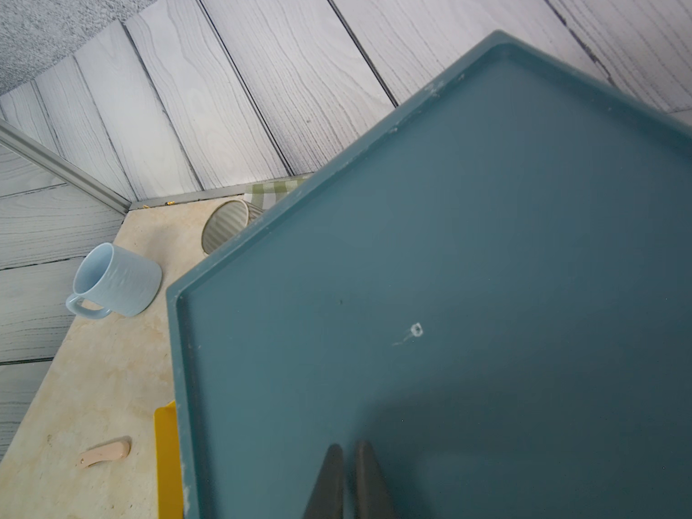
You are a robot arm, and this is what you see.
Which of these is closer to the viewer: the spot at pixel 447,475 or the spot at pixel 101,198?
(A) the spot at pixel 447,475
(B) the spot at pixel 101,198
(A)
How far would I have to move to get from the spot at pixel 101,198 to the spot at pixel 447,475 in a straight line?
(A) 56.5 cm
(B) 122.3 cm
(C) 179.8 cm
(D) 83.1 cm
(D)
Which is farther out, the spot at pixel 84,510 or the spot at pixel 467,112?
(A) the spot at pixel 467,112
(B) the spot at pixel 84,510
(B)
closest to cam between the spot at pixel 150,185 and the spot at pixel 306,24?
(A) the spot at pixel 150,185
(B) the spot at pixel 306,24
(B)
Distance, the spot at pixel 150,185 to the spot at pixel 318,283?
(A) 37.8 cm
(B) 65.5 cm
(B)
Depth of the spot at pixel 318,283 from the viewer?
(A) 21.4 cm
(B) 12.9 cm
(B)
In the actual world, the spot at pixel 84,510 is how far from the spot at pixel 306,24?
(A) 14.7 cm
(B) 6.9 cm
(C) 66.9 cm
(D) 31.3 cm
(C)
